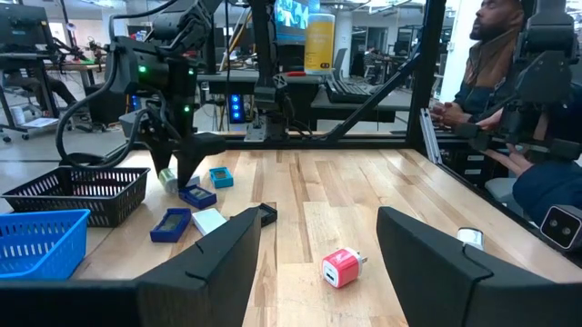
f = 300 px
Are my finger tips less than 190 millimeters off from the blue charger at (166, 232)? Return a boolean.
false
